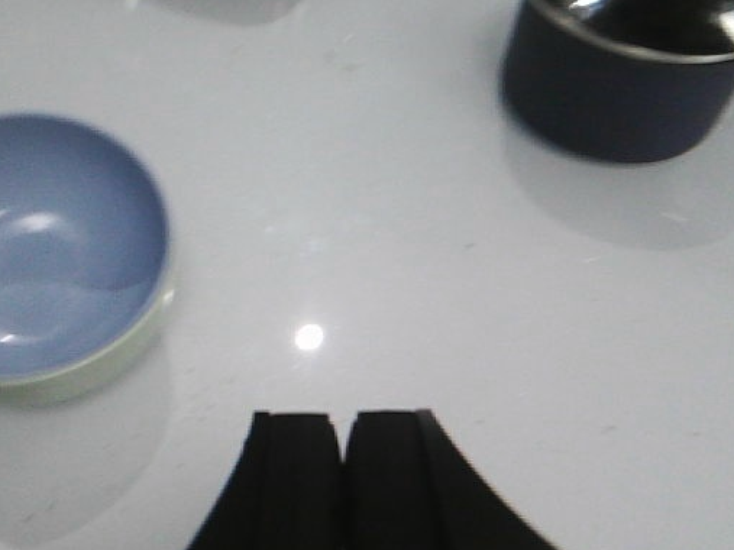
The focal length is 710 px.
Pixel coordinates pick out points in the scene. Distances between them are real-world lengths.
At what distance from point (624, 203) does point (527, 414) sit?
0.183 meters

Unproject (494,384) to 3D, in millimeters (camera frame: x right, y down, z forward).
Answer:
(69, 59, 391)

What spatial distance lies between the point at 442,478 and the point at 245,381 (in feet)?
0.968

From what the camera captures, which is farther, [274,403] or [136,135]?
[136,135]

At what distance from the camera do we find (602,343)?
41.5cm

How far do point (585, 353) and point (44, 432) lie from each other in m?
0.291

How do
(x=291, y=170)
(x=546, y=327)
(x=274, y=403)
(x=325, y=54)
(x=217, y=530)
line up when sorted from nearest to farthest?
(x=217, y=530), (x=274, y=403), (x=546, y=327), (x=291, y=170), (x=325, y=54)

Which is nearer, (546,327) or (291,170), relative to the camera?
(546,327)

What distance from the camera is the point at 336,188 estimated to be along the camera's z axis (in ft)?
1.555

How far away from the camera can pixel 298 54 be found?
563mm

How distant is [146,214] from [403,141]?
0.685ft

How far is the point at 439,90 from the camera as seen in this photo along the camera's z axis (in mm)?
549

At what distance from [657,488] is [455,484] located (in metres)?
0.310

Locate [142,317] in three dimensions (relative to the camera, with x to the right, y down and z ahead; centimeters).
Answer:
(-10.6, 2.0, 33.2)

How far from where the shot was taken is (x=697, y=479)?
0.367m

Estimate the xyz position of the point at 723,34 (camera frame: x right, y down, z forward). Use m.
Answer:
(0.229, -0.155, 0.475)

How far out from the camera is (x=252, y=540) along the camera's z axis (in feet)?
0.269

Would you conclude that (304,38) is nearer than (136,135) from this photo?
No

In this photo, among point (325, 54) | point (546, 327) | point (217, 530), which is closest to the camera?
point (217, 530)

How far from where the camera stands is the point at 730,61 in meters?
0.443

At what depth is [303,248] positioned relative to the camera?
43.9 cm

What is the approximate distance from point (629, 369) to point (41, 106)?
424 mm

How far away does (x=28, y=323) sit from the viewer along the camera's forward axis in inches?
14.56
